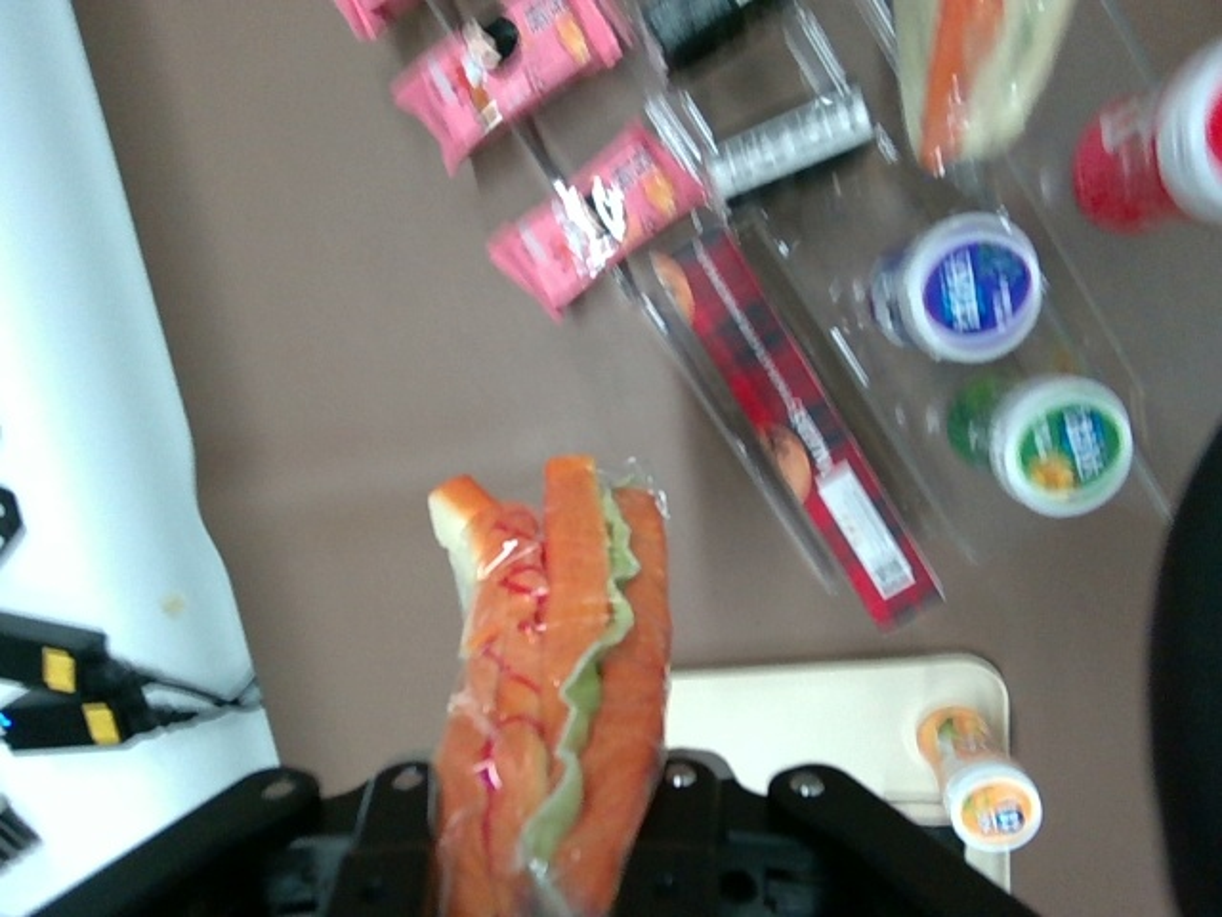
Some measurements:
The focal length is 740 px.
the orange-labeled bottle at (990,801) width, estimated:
1.8 in
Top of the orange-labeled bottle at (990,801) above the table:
3.3 in
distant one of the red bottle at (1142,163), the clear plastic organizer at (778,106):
the clear plastic organizer
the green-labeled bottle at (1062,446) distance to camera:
12.5 in
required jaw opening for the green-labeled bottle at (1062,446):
3.1 in
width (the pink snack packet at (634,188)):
2.0 in
